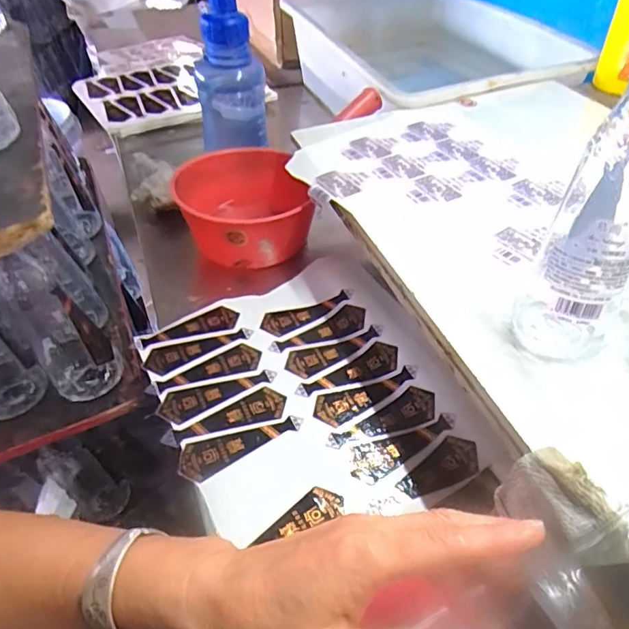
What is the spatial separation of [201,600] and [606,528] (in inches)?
7.64

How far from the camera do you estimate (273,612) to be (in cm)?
20.9

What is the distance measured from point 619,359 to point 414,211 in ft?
0.765

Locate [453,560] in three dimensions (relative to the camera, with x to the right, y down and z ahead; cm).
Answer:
(6.0, 10.6, 20.7)

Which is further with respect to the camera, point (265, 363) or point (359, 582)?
point (265, 363)

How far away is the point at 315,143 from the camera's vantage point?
2.001ft

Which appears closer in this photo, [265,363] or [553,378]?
[553,378]

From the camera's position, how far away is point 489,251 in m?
0.433

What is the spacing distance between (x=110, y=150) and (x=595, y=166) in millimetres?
2412

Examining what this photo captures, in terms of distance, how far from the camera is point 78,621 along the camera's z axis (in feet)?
0.831

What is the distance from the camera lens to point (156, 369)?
49.5 centimetres

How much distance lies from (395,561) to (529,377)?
0.186 metres

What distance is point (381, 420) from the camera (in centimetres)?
45.1

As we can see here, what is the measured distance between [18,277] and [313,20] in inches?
34.02

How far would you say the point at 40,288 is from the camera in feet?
1.501

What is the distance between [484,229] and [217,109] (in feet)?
1.651

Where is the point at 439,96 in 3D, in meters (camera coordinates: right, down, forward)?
(0.171, -0.295, 0.679)

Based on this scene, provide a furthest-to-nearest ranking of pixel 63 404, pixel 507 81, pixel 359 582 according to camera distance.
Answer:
pixel 507 81, pixel 63 404, pixel 359 582

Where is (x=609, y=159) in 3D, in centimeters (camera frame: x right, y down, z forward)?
(16.3, -8.6, 26.8)

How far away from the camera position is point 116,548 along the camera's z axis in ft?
0.859

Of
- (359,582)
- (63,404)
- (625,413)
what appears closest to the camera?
(359,582)

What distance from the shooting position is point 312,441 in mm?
433

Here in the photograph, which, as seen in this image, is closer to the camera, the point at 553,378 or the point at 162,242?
the point at 553,378
